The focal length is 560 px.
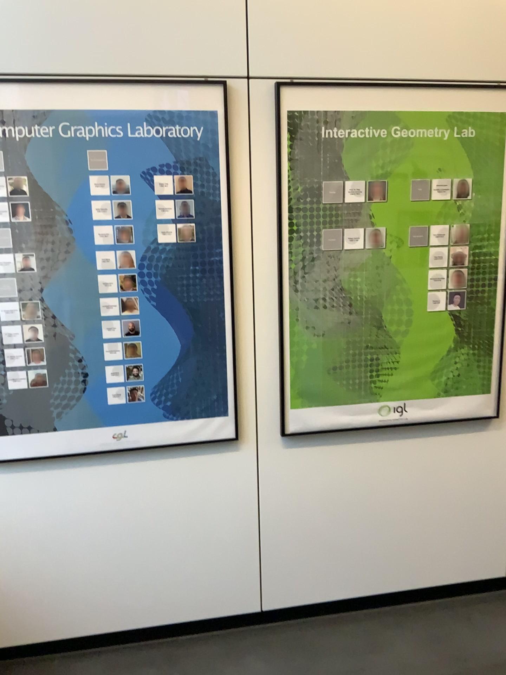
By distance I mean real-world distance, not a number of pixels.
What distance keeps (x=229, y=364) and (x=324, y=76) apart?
1081 mm

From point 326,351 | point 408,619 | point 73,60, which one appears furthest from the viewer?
point 408,619

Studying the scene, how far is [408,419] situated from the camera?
2.27 meters

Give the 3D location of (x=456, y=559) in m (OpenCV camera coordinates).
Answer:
(0.90, 1.00, 2.47)

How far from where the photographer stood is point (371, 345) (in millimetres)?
2174

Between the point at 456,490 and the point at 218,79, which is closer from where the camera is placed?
the point at 218,79

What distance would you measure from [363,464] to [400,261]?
32.8 inches

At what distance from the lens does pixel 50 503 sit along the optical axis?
2.10 meters

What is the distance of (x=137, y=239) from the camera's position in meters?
1.95

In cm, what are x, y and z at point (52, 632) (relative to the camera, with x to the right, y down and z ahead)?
(-78, 119, 220)

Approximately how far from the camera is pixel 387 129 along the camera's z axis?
2.04 metres

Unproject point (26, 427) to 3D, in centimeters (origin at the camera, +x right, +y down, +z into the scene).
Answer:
(-81, 35, 202)

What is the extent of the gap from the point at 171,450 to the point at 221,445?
0.19 m

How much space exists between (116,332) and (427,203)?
4.08 feet

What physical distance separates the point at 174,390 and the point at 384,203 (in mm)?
1044

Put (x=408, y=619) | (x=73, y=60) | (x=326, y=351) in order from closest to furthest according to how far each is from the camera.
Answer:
1. (x=73, y=60)
2. (x=326, y=351)
3. (x=408, y=619)

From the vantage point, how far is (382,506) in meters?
2.35

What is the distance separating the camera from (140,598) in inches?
88.0

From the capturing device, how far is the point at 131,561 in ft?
7.23

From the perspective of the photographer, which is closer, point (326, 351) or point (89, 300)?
point (89, 300)

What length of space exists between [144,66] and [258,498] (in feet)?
5.39

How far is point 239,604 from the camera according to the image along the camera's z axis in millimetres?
2320

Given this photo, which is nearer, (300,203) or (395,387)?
(300,203)
